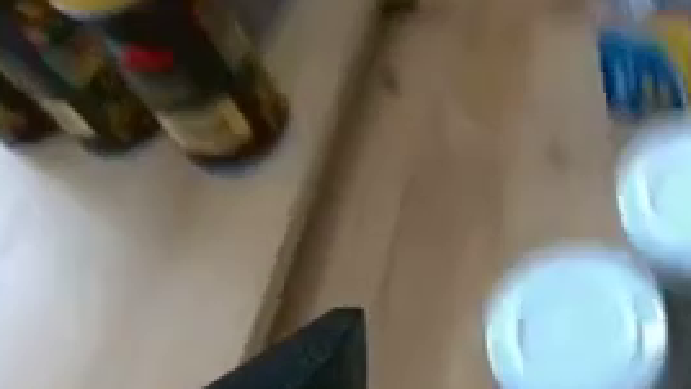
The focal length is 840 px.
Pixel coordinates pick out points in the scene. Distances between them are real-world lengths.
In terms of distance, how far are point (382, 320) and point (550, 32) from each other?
0.551ft

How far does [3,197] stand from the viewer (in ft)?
1.322

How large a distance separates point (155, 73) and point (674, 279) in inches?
7.62

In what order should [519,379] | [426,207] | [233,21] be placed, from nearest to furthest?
[519,379]
[233,21]
[426,207]

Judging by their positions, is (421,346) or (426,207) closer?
(421,346)

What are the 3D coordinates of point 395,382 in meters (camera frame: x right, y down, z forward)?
(0.021, 0.074, 0.328)

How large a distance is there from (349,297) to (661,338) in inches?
7.13

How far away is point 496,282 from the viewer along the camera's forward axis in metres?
0.338

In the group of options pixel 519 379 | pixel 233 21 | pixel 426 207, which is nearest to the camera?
pixel 519 379

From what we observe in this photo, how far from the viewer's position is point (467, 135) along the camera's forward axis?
0.385 m

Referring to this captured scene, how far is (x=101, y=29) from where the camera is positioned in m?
0.293

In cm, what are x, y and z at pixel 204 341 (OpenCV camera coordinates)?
(-5.0, 5.4, 32.0)

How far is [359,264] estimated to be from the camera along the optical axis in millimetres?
367

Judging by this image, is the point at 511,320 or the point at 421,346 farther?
the point at 421,346

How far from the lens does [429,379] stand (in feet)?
1.063

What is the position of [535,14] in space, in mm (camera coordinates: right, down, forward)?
(97, -92, 415)

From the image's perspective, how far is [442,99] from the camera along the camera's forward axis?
1.323ft

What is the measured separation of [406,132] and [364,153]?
22mm

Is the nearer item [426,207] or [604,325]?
[604,325]

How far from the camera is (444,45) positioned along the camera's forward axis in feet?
1.393

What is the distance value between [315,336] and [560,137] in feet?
0.960

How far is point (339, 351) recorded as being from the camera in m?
0.089

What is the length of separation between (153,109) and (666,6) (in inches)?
7.90
